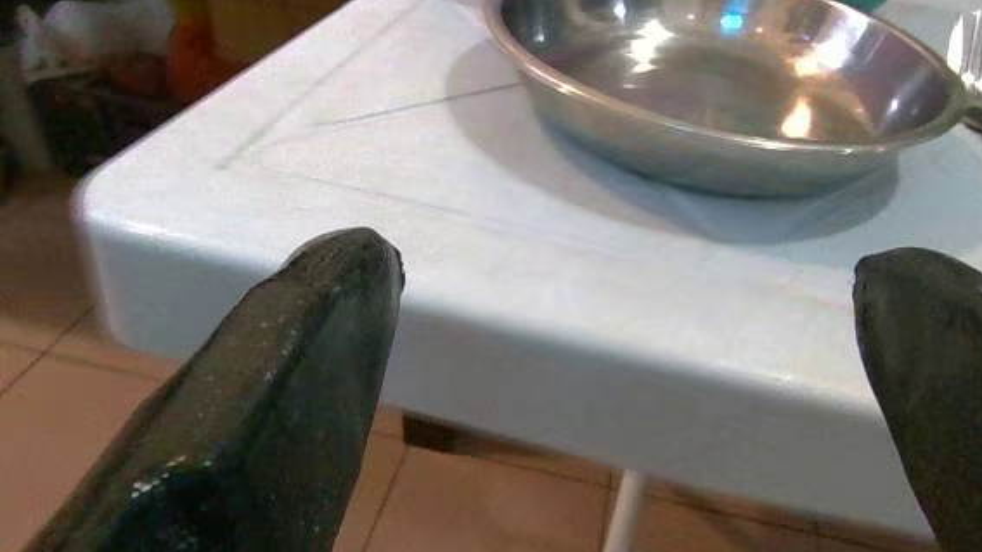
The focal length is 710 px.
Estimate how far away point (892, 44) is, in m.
0.278
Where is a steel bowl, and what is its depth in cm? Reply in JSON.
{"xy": [728, 77], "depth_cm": 28.4}
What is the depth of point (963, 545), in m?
0.076
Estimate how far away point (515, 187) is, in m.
0.210
